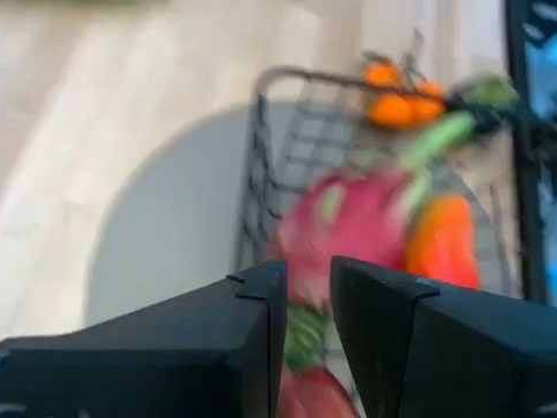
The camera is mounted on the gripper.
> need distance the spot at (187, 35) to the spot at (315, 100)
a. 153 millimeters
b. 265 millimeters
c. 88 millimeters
a
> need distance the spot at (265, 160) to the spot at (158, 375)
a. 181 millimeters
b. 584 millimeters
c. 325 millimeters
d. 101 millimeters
c
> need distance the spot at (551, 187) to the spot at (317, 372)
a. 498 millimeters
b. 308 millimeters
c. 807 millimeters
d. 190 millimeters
b
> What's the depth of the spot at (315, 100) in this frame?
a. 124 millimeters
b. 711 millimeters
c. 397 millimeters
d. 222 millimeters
c
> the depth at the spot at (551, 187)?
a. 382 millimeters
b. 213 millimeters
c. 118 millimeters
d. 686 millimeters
a
